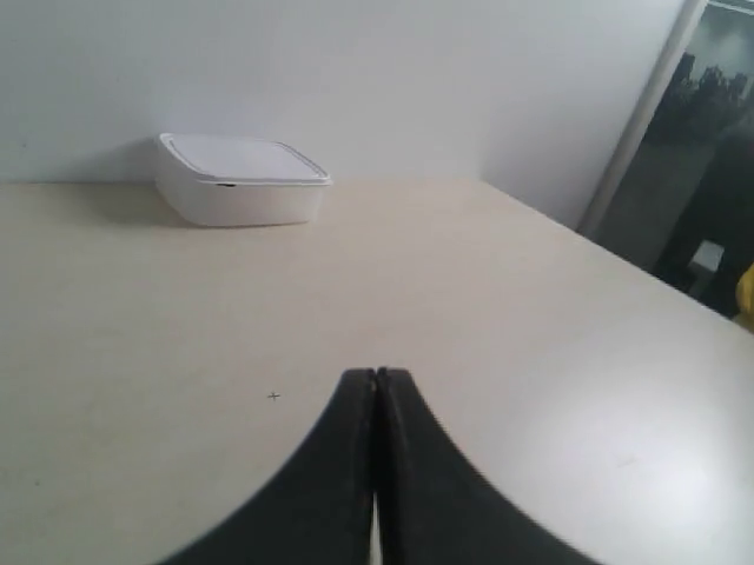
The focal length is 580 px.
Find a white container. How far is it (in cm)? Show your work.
Position in the image: (220, 181)
Edges: (157, 178), (330, 184)
Span in the image = √((330 − 157)² + (184 − 178)²) = 173 px
Physical span ≈ 19.9 cm
Distance = focal length × physical span ÷ span in the image = 580 × 19.9 ÷ 173 = 66.7 cm
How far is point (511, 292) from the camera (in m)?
0.719
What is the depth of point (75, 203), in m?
0.605
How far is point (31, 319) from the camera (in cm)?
43.1
